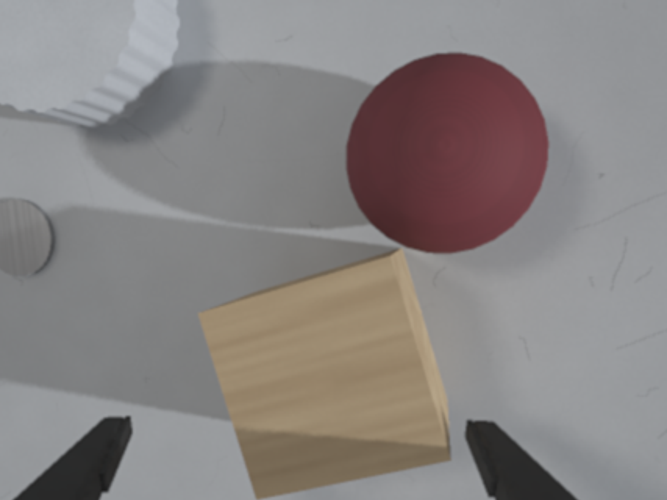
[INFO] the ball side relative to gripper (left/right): right
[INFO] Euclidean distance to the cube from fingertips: 1.4 cm
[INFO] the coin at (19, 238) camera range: 16.9 cm
